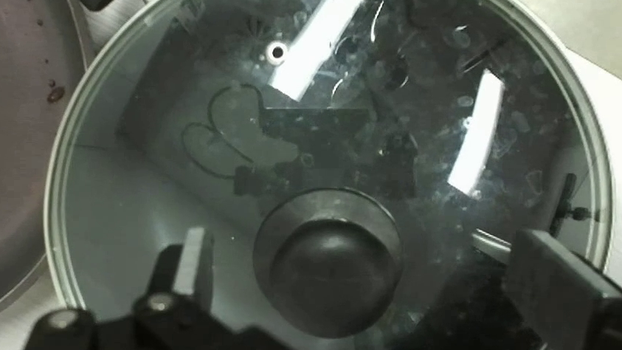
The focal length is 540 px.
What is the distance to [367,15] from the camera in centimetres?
21.5

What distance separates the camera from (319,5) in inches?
8.40

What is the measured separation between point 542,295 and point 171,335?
99 millimetres

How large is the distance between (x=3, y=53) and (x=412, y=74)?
0.259 metres

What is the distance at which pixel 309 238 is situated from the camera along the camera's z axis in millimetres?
198

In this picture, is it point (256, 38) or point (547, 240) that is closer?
point (547, 240)

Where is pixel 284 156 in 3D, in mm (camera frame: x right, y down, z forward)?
(-11, -7, 218)

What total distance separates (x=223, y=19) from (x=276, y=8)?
21mm

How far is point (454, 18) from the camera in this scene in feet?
0.712

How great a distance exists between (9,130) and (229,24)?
204 mm

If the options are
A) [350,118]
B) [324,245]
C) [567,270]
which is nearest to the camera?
[567,270]

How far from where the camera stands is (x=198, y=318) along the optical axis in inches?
4.26

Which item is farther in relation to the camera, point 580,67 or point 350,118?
point 580,67

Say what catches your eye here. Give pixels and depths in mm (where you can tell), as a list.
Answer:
- knob (333,279): 197 mm
- lid (137,215)

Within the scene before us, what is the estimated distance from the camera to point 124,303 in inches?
9.35

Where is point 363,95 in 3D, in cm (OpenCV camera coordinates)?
(2.0, -3.1, 21.7)

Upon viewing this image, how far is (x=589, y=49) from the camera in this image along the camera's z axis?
123.5 cm

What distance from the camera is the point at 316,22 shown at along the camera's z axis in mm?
214
